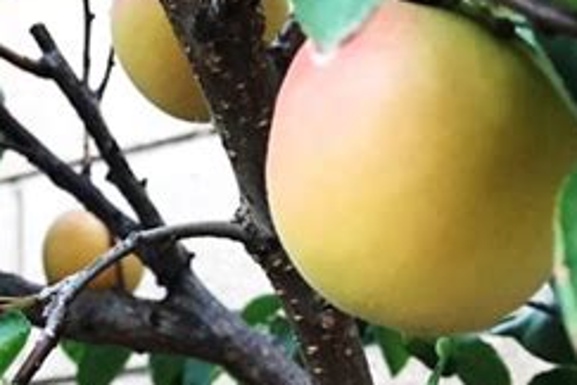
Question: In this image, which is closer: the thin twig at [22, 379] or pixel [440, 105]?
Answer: Pixel [440, 105].

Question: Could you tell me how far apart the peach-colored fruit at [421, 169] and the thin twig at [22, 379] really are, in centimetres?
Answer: I get 11.9 centimetres.

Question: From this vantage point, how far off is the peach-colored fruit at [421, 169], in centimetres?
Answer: Its depth is about 36.4 centimetres.

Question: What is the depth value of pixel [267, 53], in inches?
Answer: It's roughly 17.4 inches from the lens.

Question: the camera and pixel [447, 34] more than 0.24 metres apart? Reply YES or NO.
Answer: YES

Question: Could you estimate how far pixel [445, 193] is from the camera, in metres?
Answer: The camera is 0.365 metres from pixel [445, 193].

